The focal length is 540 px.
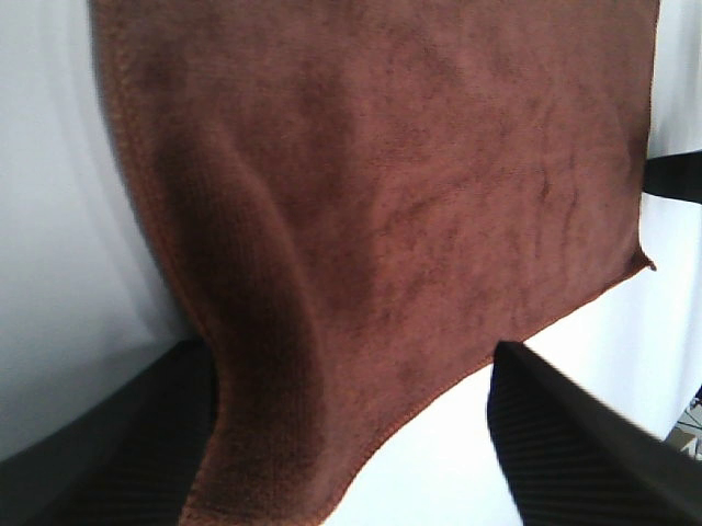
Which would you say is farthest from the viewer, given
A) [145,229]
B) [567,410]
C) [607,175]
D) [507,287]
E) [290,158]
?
[607,175]

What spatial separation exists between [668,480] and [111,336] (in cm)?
9.6

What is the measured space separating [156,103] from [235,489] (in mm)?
87

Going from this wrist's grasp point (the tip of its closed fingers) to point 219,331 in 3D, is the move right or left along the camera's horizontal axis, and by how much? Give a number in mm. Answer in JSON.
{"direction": "left", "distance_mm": 29}

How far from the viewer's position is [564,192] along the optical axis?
249 millimetres

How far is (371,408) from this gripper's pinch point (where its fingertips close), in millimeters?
53

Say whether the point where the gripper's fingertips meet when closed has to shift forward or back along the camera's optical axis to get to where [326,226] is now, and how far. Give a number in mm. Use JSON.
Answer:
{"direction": "forward", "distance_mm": 23}

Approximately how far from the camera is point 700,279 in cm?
49.4

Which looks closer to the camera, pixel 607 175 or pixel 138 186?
pixel 138 186

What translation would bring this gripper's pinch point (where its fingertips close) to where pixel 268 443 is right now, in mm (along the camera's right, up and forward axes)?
(-19, -17, 8)

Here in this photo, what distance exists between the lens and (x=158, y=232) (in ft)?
0.363

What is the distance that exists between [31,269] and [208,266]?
0.033 meters

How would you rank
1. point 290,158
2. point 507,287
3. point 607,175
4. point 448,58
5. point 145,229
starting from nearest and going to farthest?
1. point 145,229
2. point 290,158
3. point 448,58
4. point 507,287
5. point 607,175

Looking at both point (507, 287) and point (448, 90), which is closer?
point (448, 90)

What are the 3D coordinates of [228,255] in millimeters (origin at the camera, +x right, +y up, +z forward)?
(-27, -4, 120)

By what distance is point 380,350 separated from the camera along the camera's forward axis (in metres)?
0.168

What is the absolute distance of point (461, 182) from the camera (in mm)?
188

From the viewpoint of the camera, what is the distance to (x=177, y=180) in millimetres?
111

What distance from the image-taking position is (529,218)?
0.229 meters

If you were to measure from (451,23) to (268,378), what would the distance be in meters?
0.120

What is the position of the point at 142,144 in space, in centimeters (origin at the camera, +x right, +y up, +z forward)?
(-4.0, 1.8, 10.6)

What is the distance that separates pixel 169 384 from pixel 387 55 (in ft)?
0.341

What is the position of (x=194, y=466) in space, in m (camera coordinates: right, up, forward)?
(-0.031, -0.046, 0.111)

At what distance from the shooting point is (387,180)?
0.523 feet

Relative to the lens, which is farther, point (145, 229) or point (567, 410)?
point (145, 229)

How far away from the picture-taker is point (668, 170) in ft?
1.052

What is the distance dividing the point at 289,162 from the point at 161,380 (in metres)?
0.059
